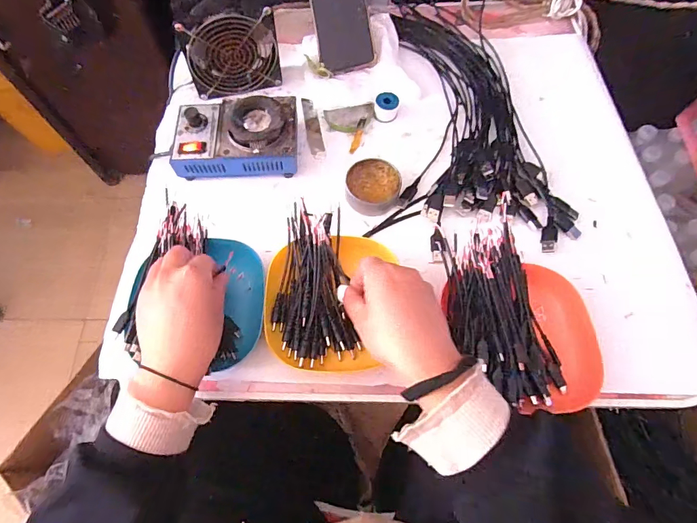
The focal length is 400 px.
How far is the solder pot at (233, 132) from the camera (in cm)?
49.6
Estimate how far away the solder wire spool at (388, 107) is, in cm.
52.5
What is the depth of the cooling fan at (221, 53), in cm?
52.2
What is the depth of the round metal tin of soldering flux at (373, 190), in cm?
47.5
